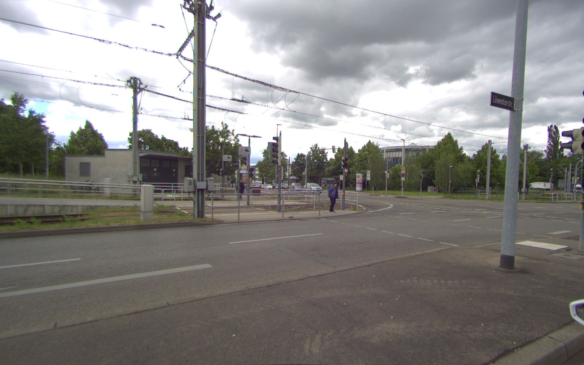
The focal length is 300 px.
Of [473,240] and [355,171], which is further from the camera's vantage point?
[355,171]

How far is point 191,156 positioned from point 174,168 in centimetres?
2217

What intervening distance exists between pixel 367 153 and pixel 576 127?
67.4m

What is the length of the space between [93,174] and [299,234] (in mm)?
27403

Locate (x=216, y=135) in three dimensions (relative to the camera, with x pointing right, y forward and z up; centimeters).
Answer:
(-799, 3080, 487)

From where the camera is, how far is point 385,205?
66.6ft

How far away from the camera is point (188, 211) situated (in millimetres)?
13259

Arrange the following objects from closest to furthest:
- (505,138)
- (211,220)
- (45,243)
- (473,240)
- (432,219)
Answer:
(505,138)
(45,243)
(473,240)
(211,220)
(432,219)

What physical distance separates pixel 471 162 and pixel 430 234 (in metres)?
71.4

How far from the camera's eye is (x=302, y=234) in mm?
8390

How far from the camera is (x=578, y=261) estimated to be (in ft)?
19.2

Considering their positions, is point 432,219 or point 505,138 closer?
point 505,138

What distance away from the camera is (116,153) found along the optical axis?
27.1 m

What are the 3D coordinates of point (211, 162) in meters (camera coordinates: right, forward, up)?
(-8.93, 32.32, 2.27)

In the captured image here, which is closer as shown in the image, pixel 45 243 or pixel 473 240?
pixel 45 243

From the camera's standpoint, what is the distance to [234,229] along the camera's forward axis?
903cm

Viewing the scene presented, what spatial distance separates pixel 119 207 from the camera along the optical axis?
13971mm

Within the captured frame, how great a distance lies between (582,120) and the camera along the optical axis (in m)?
6.81

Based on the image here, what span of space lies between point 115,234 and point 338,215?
8.53m

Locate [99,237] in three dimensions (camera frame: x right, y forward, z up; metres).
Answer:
(-4.82, 7.43, -1.26)

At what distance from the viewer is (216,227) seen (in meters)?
9.19

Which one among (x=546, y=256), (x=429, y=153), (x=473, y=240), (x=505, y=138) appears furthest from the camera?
(x=429, y=153)

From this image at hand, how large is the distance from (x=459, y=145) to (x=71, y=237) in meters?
72.3
